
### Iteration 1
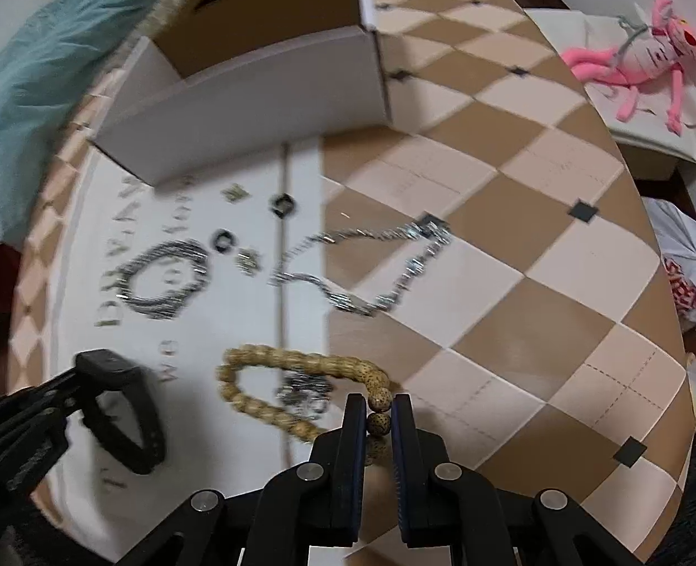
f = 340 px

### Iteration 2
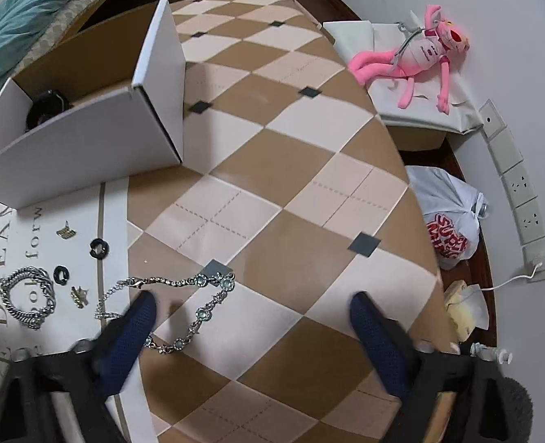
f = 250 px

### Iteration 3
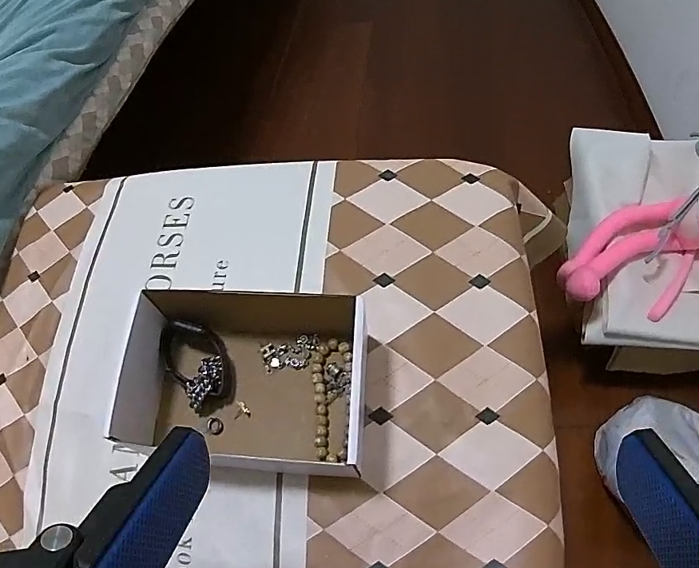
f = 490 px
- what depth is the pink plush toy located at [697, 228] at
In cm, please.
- 64.1 centimetres
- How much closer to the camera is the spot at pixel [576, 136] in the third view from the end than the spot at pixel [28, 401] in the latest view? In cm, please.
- 23.6 centimetres
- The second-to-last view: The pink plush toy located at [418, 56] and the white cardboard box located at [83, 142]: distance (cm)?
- 71.4 centimetres
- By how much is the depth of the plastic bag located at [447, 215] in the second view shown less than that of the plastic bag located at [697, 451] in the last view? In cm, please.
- 12.6 centimetres
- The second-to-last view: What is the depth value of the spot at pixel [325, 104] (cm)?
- 16.6 centimetres
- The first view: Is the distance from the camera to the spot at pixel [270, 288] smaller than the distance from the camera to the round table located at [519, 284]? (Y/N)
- N
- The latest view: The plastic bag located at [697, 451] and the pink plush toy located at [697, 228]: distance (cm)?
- 35.4 centimetres
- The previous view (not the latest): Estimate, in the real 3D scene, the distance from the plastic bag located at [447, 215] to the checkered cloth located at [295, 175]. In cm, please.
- 45.6 centimetres
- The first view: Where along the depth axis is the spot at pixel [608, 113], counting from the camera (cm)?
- 41.5 centimetres
